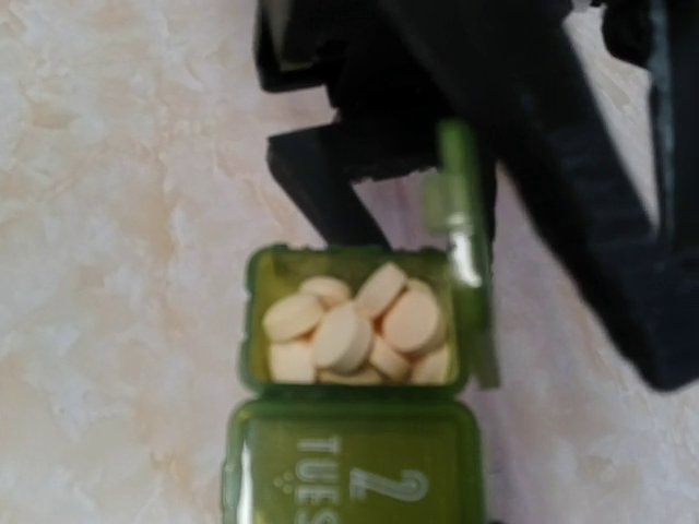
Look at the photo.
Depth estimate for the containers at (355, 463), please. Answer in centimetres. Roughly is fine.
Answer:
around 8 cm
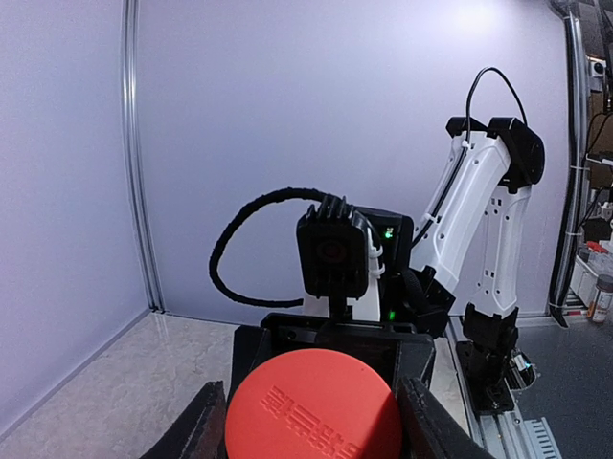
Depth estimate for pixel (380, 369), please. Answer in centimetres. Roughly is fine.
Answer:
around 18 cm
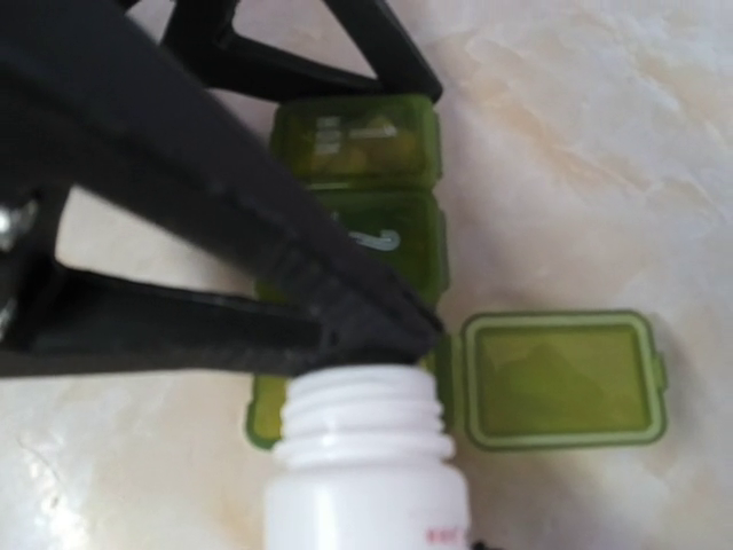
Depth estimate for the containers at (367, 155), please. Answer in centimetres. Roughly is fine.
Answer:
around 14 cm
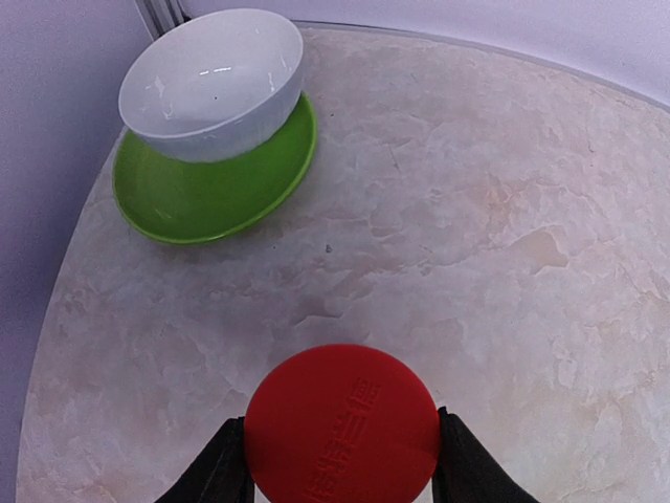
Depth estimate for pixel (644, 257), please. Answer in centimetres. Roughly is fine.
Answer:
around 21 cm
